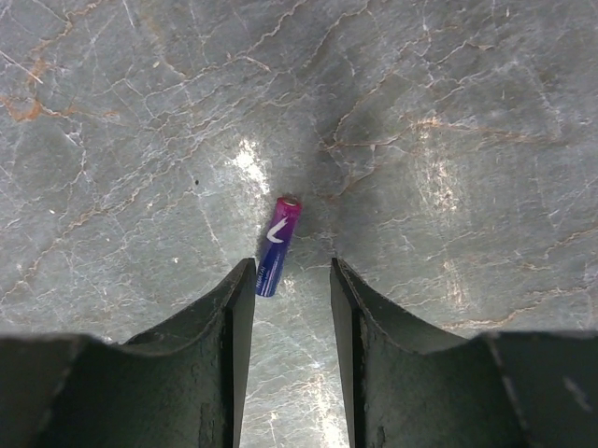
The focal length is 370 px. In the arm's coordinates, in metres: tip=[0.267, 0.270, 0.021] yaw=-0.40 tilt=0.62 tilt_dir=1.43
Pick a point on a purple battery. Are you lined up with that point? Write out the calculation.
Purple battery: pixel (287, 212)
Where the gripper would land, going straight down: (295, 260)
Error right in the picture: about -0.002 m
Error up in the picture: about 0.023 m
Picture right, in the arm's axes = (cos(yaw), sin(yaw)) = (cos(-0.40), sin(-0.40)) = (0.921, -0.389)
Picture up, in the arm's axes = (-sin(yaw), cos(yaw)) = (0.389, 0.921)
Move = error right * picture right + error up * picture up = -0.002 * (0.921, -0.389) + 0.023 * (0.389, 0.921) = (0.007, 0.022) m
Goal = tip + move = (0.267, 0.270) + (0.007, 0.022) = (0.274, 0.292) m
Distance to move = sqrt(0.007^2 + 0.022^2) = 0.023 m
Lined up (within 0.02 m)? 0.023 >= 0.02, so no
